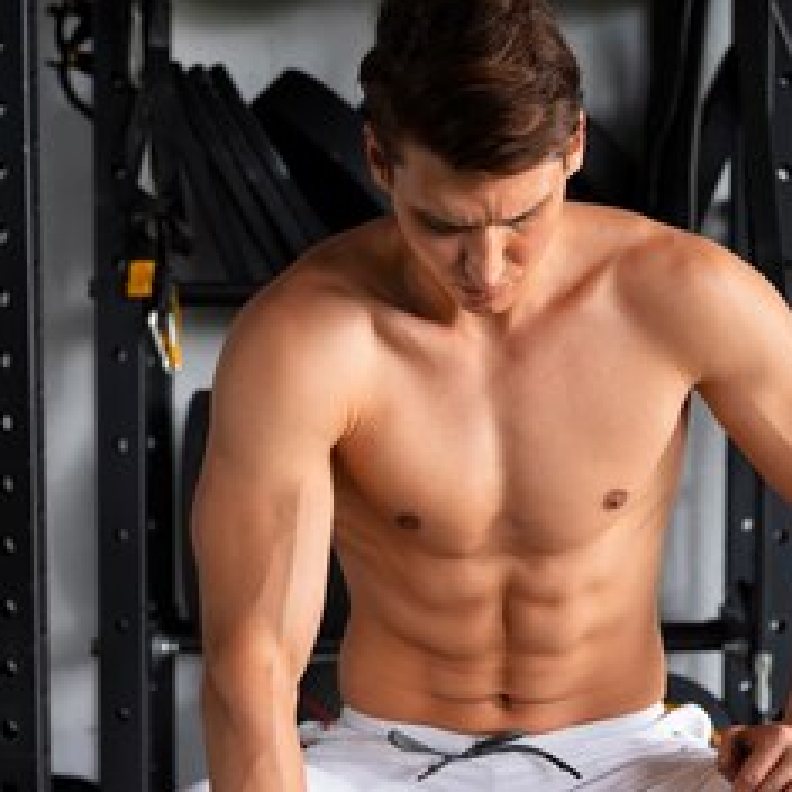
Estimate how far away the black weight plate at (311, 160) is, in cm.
306.4
